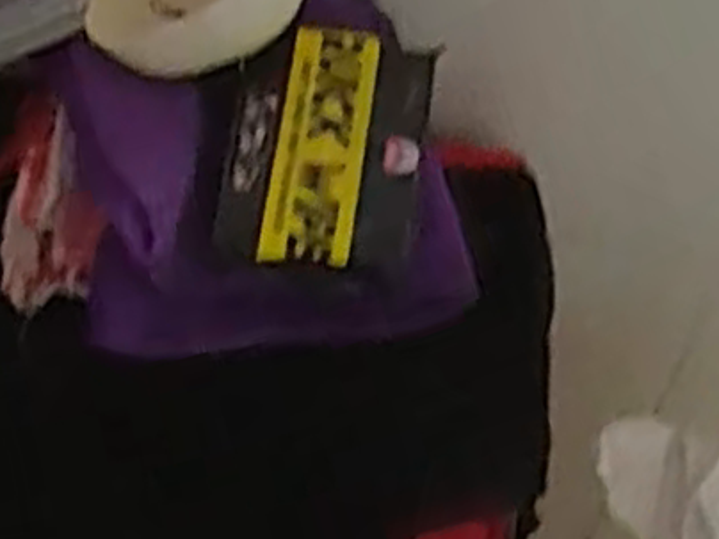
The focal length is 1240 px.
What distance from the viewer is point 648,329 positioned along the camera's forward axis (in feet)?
2.403

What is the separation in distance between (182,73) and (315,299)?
0.103 meters

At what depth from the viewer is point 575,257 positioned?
0.703 m

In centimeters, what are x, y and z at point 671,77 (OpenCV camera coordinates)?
(16.2, -10.0, 65.4)

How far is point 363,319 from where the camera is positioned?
19.24 inches

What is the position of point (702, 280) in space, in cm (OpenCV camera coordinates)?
(19.1, 0.6, 70.5)

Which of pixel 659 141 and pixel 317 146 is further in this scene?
pixel 659 141

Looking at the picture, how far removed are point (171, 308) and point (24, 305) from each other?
2.80 inches

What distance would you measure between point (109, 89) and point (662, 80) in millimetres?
306

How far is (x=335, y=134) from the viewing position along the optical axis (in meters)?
0.488

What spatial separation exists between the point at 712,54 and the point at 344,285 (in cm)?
27.7

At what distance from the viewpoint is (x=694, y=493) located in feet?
1.864

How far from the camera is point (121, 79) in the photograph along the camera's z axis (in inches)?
19.41

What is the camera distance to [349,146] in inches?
19.02

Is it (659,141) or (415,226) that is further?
(659,141)

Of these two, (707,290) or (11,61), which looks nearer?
(11,61)

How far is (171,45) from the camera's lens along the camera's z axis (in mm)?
466

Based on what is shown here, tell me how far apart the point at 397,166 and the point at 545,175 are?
223 millimetres

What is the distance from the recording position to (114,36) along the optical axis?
47.5cm

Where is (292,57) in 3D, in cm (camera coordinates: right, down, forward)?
(-2.6, -8.4, 49.1)

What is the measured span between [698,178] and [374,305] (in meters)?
0.263
